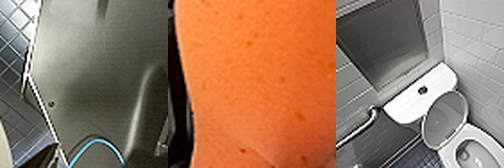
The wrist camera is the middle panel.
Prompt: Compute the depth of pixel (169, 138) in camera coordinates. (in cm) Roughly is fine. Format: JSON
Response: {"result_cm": 41}

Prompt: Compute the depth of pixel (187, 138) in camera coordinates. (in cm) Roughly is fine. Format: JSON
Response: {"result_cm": 44}

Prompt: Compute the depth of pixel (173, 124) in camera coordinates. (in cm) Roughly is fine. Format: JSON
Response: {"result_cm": 41}

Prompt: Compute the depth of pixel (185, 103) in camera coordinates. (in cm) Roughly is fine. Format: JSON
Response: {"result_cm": 42}

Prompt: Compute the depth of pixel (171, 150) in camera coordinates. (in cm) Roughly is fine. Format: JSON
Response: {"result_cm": 41}

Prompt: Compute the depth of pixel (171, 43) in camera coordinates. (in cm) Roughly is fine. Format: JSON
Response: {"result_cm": 36}

